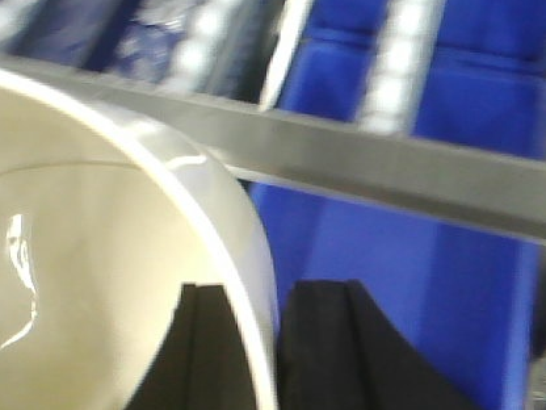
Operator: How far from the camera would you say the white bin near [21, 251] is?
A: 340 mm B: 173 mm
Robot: B
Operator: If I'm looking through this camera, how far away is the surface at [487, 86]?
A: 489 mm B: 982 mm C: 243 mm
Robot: B
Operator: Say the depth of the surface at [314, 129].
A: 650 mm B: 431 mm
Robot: B
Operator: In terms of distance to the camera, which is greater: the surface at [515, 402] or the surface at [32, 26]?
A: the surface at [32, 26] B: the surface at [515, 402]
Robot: B
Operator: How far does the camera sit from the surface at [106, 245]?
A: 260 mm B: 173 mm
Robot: B
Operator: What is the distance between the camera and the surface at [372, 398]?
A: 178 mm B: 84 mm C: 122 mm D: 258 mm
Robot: B
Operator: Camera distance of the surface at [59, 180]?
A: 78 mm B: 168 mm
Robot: B
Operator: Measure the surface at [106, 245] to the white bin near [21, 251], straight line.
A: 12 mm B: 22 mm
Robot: B
